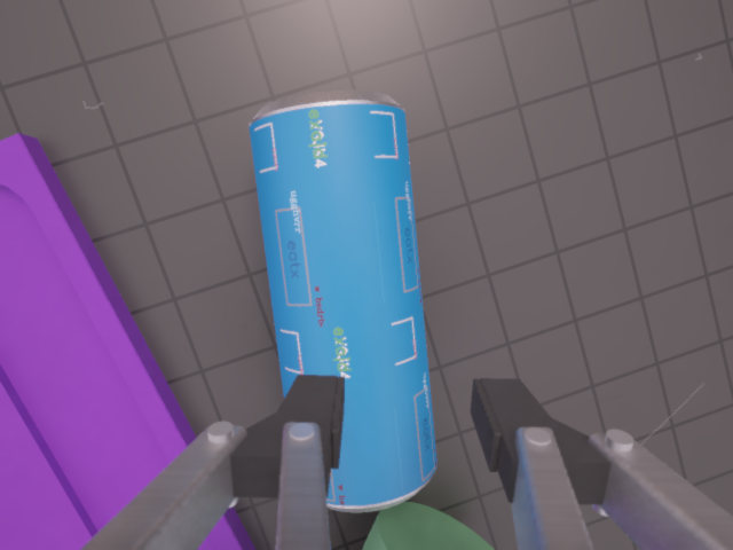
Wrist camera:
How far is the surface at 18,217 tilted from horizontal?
About 0°.

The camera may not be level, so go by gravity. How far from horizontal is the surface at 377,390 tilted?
About 11°.

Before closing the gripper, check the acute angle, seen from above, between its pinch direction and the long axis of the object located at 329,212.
About 83°.

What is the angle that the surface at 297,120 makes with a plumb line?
About 68°.

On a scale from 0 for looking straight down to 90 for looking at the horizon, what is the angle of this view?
About 8°.

